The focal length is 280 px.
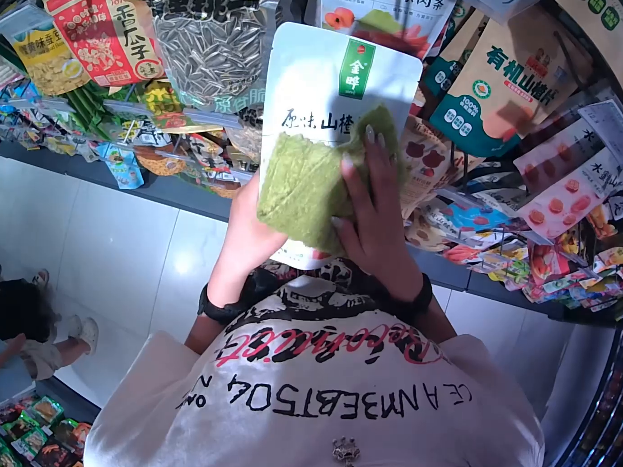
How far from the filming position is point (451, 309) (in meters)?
1.49

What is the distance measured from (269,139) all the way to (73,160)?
161.4cm

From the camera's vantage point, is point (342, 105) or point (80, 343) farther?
point (80, 343)

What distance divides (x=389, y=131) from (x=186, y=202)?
1.18m

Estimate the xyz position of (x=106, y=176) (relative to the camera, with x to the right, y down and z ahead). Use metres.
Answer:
(-1.005, -0.288, 1.086)

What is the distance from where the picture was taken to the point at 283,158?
0.22m

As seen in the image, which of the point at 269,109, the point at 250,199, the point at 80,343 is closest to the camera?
the point at 269,109

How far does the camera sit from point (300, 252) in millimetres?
285

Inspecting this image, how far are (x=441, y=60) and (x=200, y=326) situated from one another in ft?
1.60

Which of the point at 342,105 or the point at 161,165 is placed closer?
the point at 342,105

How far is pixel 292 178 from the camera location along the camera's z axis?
231mm

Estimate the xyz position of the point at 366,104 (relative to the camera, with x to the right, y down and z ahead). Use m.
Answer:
(0.053, -0.116, 0.231)

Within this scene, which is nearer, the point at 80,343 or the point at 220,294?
the point at 220,294

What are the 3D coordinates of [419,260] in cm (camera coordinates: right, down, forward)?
(47.7, 11.8, 115.6)

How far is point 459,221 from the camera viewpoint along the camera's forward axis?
24.58 inches

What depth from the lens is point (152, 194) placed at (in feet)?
3.84

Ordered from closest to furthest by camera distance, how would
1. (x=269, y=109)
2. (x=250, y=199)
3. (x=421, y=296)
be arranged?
(x=269, y=109), (x=250, y=199), (x=421, y=296)

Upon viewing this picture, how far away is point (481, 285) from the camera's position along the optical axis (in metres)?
1.32

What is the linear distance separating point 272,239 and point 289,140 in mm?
91

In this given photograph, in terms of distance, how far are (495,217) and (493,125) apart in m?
0.34

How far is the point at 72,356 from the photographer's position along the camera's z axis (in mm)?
1000

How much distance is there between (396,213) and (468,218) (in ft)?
1.38

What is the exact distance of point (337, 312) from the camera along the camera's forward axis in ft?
0.94
